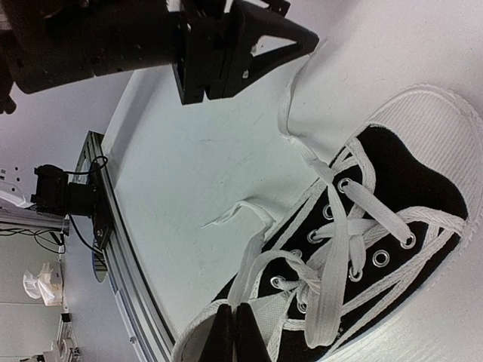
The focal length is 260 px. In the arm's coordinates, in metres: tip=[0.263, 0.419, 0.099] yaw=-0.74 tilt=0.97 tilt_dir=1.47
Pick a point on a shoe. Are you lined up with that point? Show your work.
Shoe: at (389, 211)
Going straight down, the gripper lands at: (285, 298)
Error right in the image ≈ 0.050 m
Error up in the image ≈ 0.039 m
Image right, in the arm's axes = (cos(yaw), sin(yaw)) = (cos(-0.74), sin(-0.74)) = (0.738, -0.674)
Image up, in the arm's axes = (-sin(yaw), cos(yaw)) = (0.674, 0.738)
Move = error right × image right + error up × image up = 0.050 × (0.738, -0.674) + 0.039 × (0.674, 0.738) = (0.063, -0.005) m
Goal = tip + move = (0.263, 0.419) + (0.063, -0.005) = (0.326, 0.414) m
Distance to move = √(0.063² + (-0.005)²) = 0.063 m
Lined up (within 0.02 m)? 0.063 ≥ 0.02, so no
